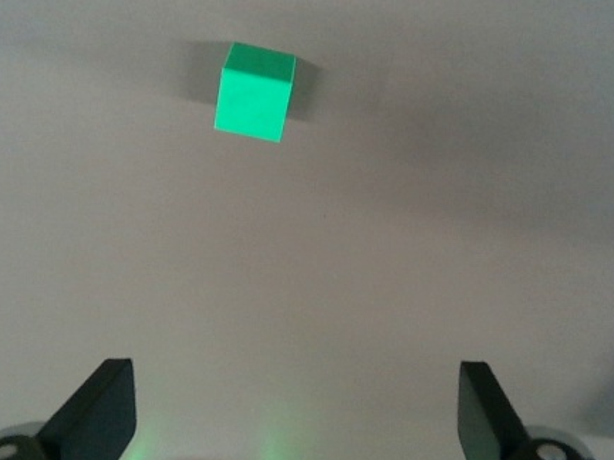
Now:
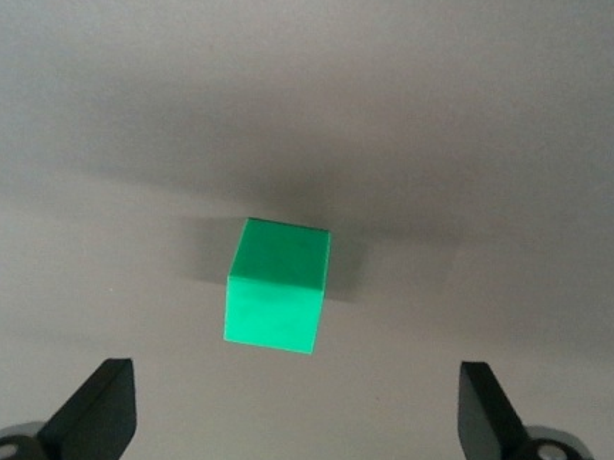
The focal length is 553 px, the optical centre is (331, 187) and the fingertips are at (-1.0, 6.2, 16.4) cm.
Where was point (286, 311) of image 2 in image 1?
[263, 102]
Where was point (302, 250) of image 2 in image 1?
[275, 63]
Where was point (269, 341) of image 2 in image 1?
[248, 127]
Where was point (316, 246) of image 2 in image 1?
[285, 62]
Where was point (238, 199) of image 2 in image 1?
[228, 25]
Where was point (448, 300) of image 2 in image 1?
[381, 121]
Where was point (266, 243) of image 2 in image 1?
[249, 56]
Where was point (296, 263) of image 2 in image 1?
[271, 68]
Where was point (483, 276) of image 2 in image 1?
[408, 100]
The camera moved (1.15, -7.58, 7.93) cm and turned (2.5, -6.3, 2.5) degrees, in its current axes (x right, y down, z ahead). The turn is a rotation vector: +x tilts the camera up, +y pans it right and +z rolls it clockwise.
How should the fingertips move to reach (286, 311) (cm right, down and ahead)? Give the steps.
Same point in image 1: (263, 102)
Lens distortion: small
With the camera's turn undone = (263, 102) rotated by (-2.5, 6.3, -2.5) degrees = (321, 129)
Parallax in y = 129 − 311 = -182 px
Pixels from centre = 129 − 187 = -58 px
Depth = (focal length × move down − pixels from centre × move ahead) ÷ parallax = (553 × (-7.58) − (-58) × 7.93) ÷ (-182) = (-4191.74 − (-459.94)) ÷ (-182) = -3731.8 ÷ (-182) = 20.5 cm
Right of the camera = (x − centre x) × depth ÷ focal length = (286 − 331) × 20.5 ÷ 553 = -1.7 cm
Down from the camera = (y − centre y) × depth ÷ focal length = (311 − 187) × 20.5 ÷ 553 = 4.6 cm
From the fingertips = (right, down, depth) − fingertips = (-1.7, 4.6, 20.5) − (-1.0, 6.2, 16.4) = (-0.7, -1.6, 4.1) cm
Between the fingers? no
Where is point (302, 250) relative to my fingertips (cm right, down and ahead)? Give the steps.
Same point in image 1: (275, 63)
Lens distortion: small
With the camera's turn undone = (275, 63) rotated by (-2.5, 6.3, -2.5) degrees = (331, 90)
Parallax in y = 90 − 250 = -160 px
Pixels from centre = 90 − 187 = -97 px
Depth = (focal length × move down − pixels from centre × move ahead) ÷ parallax = (553 × (-7.58) − (-97) × 7.93) ÷ (-160) = (-4191.74 − (-769.21)) ÷ (-160) = -3422.53 ÷ (-160) = 21.4 cm
Right of the camera = (x − centre x) × depth ÷ focal length = (302 − 331) × 21.4 ÷ 553 = -1.1 cm
Down from the camera = (y − centre y) × depth ÷ focal length = (250 − 187) × 21.4 ÷ 553 = 2.4 cm
From the fingertips = (right, down, depth) − fingertips = (-1.1, 2.4, 21.4) − (-1.0, 6.2, 16.4) = (-0.1, -3.8, 5.0) cm
Between the fingers? no
